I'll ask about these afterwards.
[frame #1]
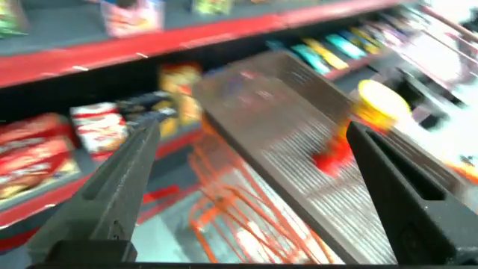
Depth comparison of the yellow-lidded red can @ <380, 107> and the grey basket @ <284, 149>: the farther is the grey basket.
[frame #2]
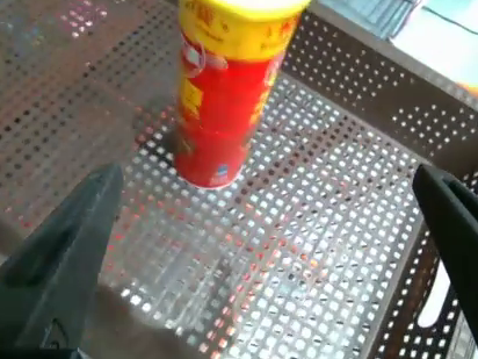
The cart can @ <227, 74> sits 212 millimeters from the camera.
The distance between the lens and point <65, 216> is 94 millimeters.
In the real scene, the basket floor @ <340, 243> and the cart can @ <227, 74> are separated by 205 millimeters, point to point.
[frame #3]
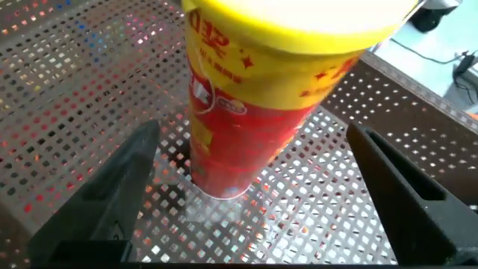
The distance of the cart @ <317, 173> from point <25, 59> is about 349 millimeters.
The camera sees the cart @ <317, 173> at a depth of 271 millimeters.
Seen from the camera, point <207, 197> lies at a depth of 238 millimeters.
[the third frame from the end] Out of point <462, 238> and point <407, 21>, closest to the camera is point <462, 238>.
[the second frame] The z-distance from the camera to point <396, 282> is 339 millimeters.
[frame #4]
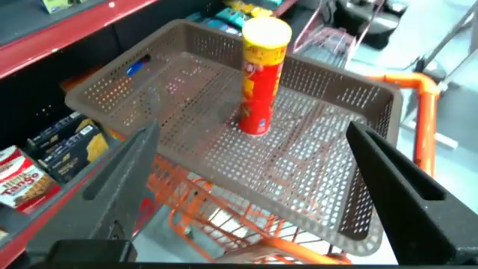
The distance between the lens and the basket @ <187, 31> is 600 millimeters.
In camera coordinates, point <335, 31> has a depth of 1744 millimeters.
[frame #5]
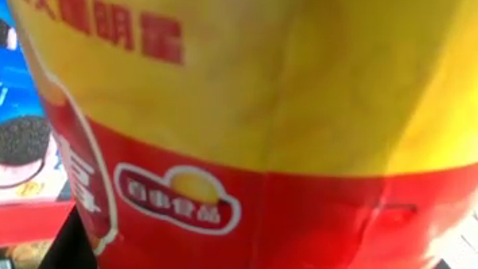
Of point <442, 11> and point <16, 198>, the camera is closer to point <442, 11>.
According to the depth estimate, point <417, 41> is 40 millimeters from the camera.
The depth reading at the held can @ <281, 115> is 44 millimeters.
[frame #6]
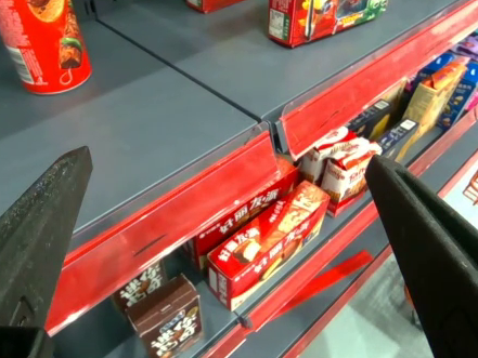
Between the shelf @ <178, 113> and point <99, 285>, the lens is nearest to point <99, 285>.
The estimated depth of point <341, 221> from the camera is 734 millimeters.
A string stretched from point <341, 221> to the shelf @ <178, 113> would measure 518 millimeters.
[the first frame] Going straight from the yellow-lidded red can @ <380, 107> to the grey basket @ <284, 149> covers 219 millimeters.
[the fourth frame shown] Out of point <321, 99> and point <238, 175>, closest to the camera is point <238, 175>.
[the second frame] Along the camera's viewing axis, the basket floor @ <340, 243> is 348 millimeters out.
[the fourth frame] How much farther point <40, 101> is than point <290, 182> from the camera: 275 millimeters.
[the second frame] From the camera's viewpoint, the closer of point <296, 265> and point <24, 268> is point <24, 268>.
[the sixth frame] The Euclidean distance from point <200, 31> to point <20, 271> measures 381 millimeters.
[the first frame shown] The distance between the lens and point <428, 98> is 1759 millimeters.
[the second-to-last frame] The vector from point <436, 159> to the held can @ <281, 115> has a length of 18 millimeters.
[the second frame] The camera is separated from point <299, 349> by 299 millimeters.
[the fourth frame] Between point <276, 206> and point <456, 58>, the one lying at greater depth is point <456, 58>.
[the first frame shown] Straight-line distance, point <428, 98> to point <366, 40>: 765 millimeters.
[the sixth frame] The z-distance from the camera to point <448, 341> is 90 millimeters.
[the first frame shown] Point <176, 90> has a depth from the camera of 819 millimeters.
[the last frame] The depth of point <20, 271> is 72 millimeters.
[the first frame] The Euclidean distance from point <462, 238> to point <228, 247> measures 1095 millimeters.
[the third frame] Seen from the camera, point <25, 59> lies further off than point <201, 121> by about 147 millimeters.
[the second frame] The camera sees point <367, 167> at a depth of 390 millimeters.
